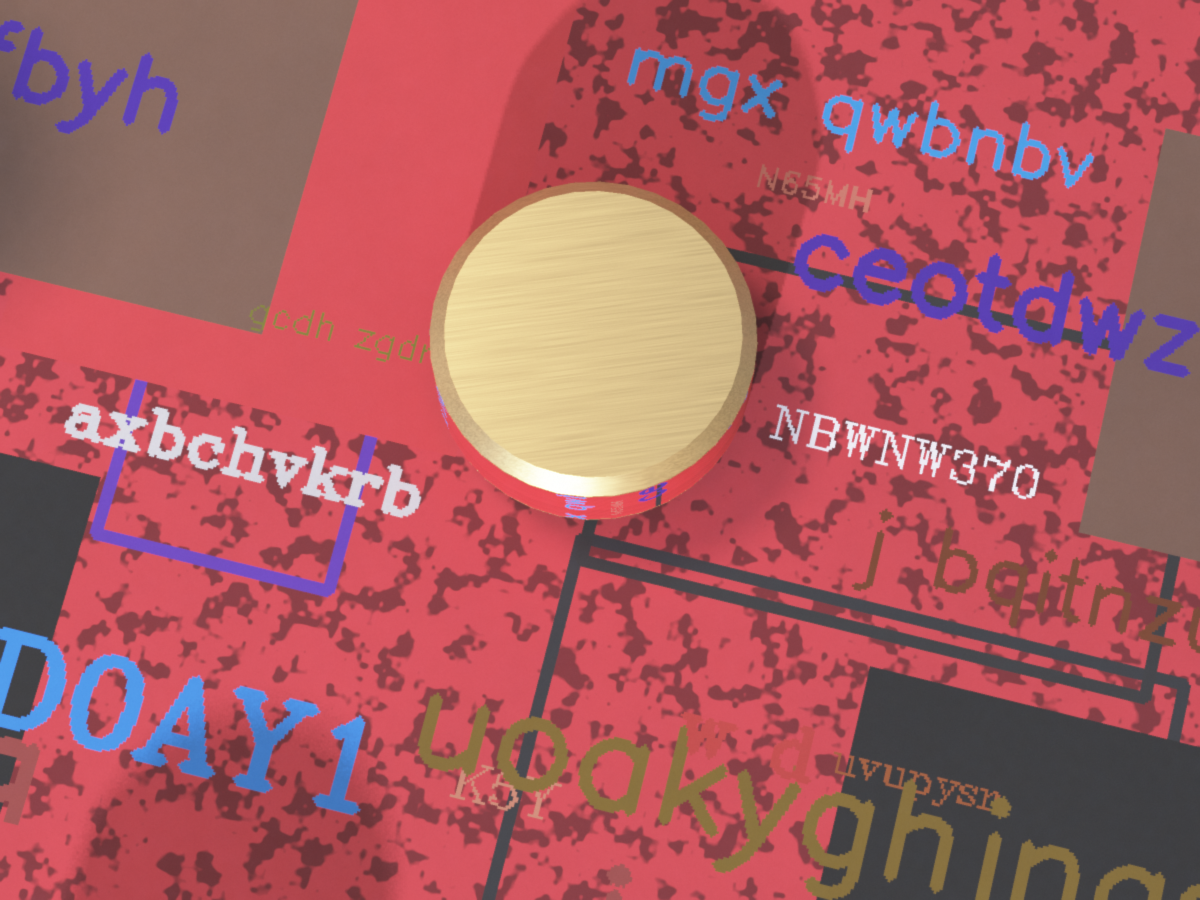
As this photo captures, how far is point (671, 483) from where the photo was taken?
0.764 meters

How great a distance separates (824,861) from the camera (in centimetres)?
76.5

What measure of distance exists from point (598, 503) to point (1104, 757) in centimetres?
14.8

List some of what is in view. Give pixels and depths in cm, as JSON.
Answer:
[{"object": "can", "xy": [593, 349], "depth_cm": 76.2}]

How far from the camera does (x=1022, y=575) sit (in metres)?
0.783

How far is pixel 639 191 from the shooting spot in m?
0.775

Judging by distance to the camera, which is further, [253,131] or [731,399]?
[253,131]

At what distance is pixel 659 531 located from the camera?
786 mm

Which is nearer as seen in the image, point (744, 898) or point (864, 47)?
point (744, 898)

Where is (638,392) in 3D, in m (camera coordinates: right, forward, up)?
(0.010, 0.759, 0.015)

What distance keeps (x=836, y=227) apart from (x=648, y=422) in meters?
0.090

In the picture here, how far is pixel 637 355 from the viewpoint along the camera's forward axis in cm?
76.1

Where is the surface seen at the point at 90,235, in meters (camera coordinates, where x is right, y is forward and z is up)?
(-0.139, 0.806, 0.058)

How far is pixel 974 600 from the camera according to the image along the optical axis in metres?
0.781

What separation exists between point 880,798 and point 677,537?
3.42 inches

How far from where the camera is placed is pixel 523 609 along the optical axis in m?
0.781
